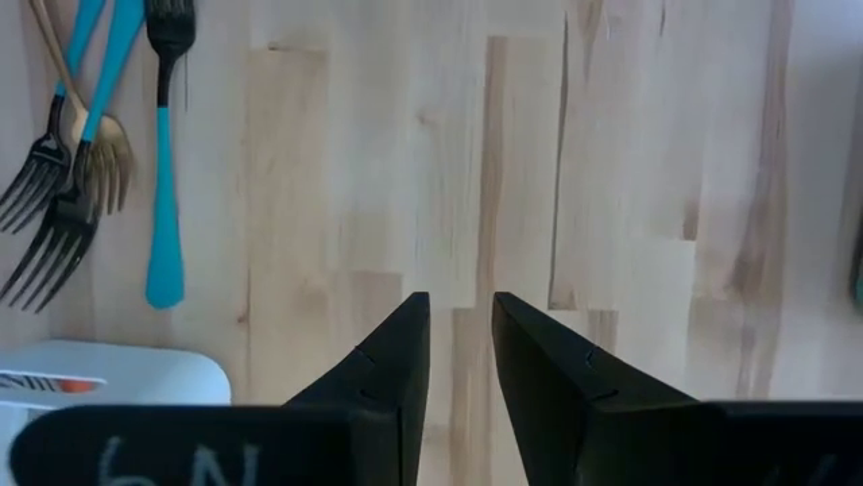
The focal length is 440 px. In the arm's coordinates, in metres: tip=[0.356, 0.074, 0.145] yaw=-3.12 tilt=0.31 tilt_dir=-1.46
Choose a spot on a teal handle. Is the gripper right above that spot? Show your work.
Teal handle: at (166, 282)
Where the gripper would land: (454, 258)
Offset right in the image ≈ -0.165 m
Offset up in the image ≈ -0.013 m
Image right, in the arm's axes = (cos(yaw), sin(yaw)) = (cos(-3.12), sin(-3.12)) = (-1.000, -0.022)
Image up, in the arm's axes = (-sin(yaw), cos(yaw)) = (0.022, -1.000)
Move = offset right * image right + offset up * image up = -0.165 * (-1.000, -0.022) + (-0.013) * (0.022, -1.000) = (0.165, 0.017) m
New position = tip + move = (0.356, 0.074) + (0.165, 0.017) = (0.521, 0.091) m
Distance to move = sqrt(0.165^2 + 0.017^2) = 0.166 m
Lined up (within 0.02 m)? 0.166 >= 0.02, so no
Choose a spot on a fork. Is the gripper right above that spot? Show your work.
Fork: at (37, 182)
Where the gripper would land: (454, 258)
Offset right in the image ≈ -0.232 m
Offset up in the image ≈ 0.043 m
Image right, in the arm's axes = (cos(yaw), sin(yaw)) = (cos(-3.12), sin(-3.12)) = (-1.000, -0.022)
Image up, in the arm's axes = (-sin(yaw), cos(yaw)) = (0.022, -1.000)
Move = offset right * image right + offset up * image up = -0.232 * (-1.000, -0.022) + 0.043 * (0.022, -1.000) = (0.233, -0.038) m
New position = tip + move = (0.356, 0.074) + (0.233, -0.038) = (0.589, 0.036) m
Distance to move = sqrt(0.233^2 + (-0.038)^2) = 0.236 m
Lined up (within 0.02 m)? 0.236 >= 0.02, so no
